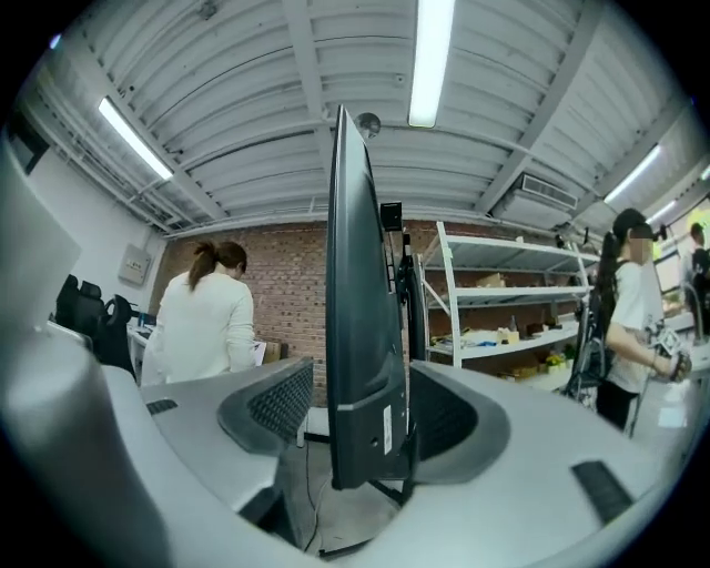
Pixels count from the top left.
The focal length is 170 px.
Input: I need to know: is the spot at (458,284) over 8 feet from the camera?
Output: no
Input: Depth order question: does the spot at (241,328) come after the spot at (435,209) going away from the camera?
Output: no
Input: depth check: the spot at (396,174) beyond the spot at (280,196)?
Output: no
